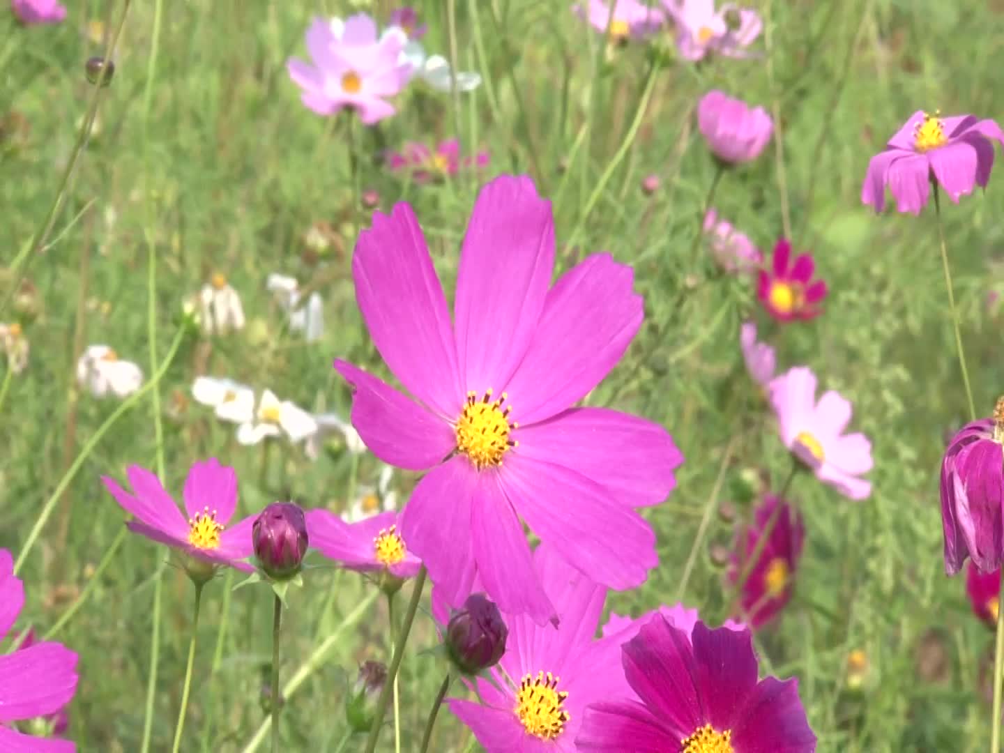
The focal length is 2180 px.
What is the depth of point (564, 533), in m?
0.365
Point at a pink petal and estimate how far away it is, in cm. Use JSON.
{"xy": [502, 280], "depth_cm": 39.1}
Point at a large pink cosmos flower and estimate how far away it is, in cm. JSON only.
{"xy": [503, 390], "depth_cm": 39.9}
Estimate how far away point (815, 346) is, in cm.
99.5
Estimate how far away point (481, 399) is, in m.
0.399
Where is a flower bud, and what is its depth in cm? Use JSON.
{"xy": [476, 636], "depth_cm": 35.4}
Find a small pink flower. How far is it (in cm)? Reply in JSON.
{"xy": [821, 431], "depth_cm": 77.9}
